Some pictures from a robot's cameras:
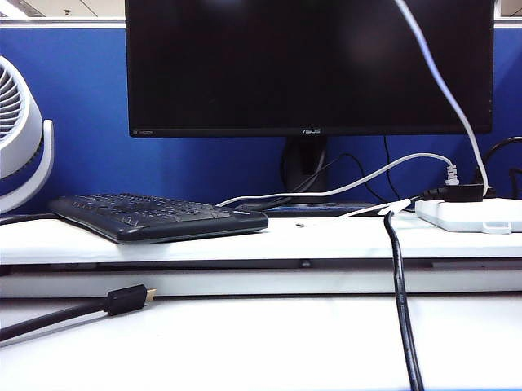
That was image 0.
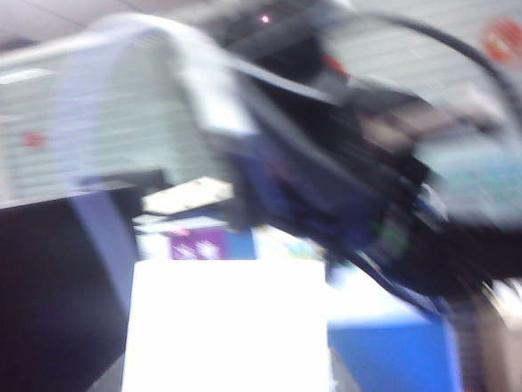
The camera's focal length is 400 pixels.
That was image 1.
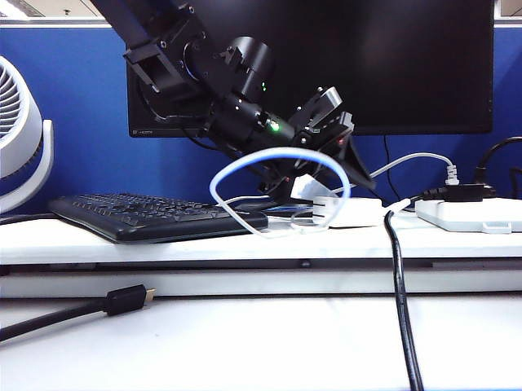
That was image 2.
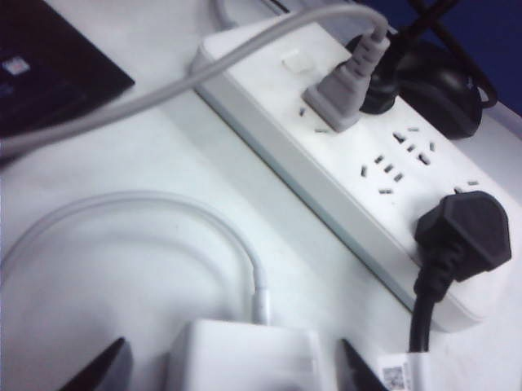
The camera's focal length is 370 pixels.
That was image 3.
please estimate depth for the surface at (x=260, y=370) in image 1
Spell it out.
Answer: Three inches
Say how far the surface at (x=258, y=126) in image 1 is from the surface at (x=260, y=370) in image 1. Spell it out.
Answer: Four inches
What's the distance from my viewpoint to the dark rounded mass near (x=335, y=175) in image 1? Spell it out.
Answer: Seven inches
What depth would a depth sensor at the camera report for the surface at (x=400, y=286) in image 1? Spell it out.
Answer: Eleven inches
